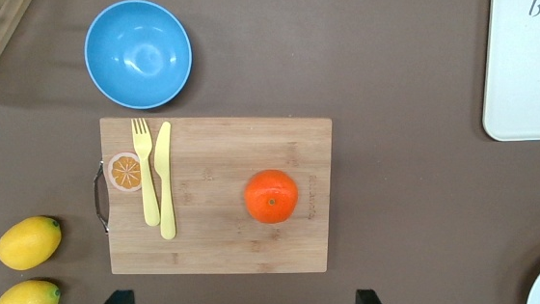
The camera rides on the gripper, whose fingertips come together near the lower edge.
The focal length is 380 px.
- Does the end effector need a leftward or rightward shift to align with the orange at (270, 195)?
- Pretty sure it's right.
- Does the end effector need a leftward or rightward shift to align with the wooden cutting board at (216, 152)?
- Pretty sure it's left.
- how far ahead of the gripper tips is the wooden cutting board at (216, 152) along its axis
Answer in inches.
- Close to 15 in.
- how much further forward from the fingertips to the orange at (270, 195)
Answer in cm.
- Roughly 32 cm.
